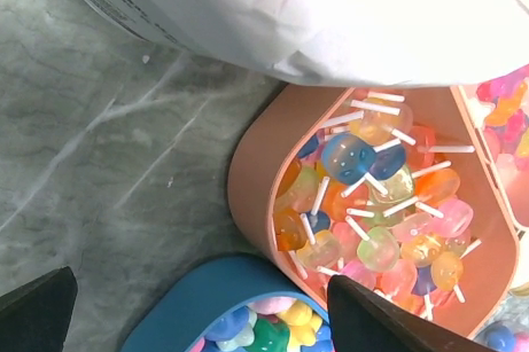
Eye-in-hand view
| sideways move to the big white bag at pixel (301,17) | right: 0.7 inches |
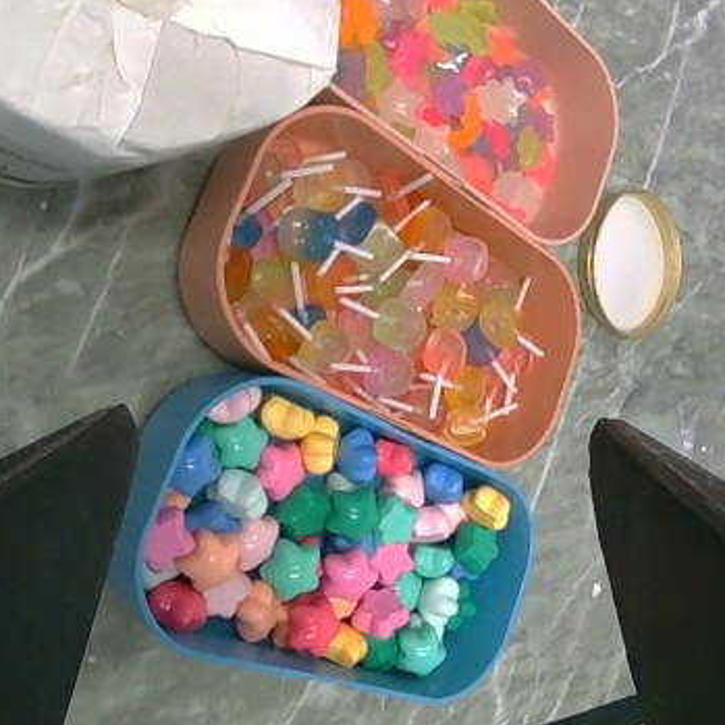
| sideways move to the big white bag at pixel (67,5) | left: 2.6 inches |
